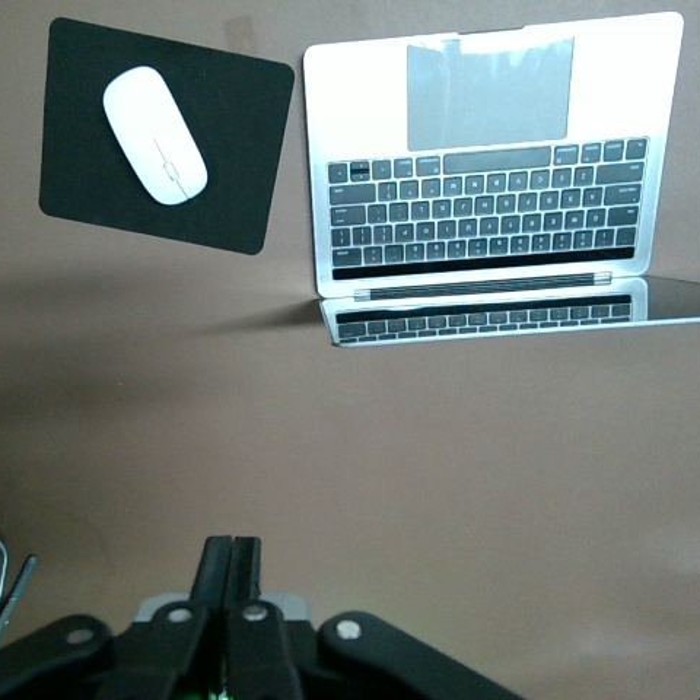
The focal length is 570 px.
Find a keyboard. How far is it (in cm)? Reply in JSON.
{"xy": [533, 204], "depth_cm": 49.3}
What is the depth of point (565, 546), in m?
0.61
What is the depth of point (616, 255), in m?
0.51
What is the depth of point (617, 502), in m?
0.59
